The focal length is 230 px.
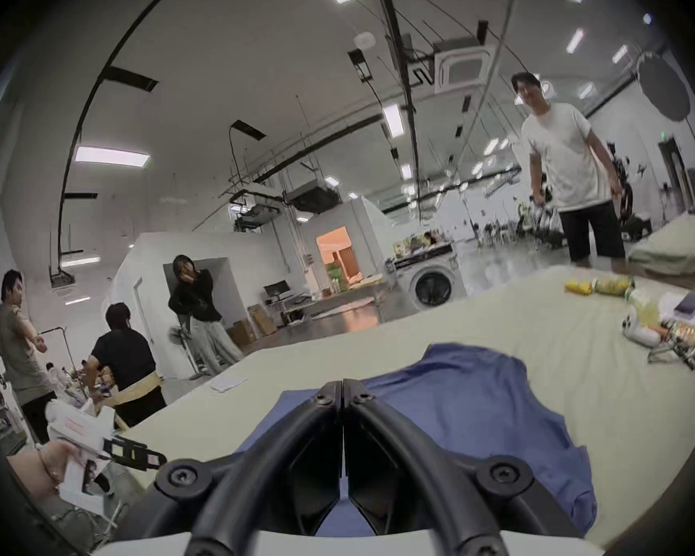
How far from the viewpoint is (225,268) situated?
5.565 m

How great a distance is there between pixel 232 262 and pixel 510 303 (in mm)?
6157

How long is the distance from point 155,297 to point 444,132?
10.969 meters

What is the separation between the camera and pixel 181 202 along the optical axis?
652.2 centimetres

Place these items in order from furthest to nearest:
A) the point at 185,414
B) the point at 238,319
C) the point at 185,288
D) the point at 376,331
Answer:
the point at 238,319, the point at 185,288, the point at 376,331, the point at 185,414

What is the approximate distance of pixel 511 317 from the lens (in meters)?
0.628

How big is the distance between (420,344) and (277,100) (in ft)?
19.500

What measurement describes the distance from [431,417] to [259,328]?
234.04 inches

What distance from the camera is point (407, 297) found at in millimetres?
2145

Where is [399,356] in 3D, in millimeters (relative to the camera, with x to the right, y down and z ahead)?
(173, 260, 721)

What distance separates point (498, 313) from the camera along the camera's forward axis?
2.320ft

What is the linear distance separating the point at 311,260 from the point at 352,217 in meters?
1.989

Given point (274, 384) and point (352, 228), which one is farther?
point (352, 228)

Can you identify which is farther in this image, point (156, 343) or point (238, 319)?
point (238, 319)

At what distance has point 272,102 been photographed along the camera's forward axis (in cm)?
420.7

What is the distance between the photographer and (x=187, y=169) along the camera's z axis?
514.0 centimetres

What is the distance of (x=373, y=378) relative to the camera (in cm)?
61.4

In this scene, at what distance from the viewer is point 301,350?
1.196 metres

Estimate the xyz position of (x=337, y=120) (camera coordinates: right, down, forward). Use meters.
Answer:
(-0.286, -4.487, 5.514)

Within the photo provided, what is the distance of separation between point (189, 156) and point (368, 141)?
6.001 m

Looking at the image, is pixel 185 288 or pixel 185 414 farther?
pixel 185 288

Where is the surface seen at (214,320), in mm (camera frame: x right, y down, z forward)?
(-1402, 439, 2117)

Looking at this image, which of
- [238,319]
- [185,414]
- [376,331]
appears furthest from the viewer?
[238,319]
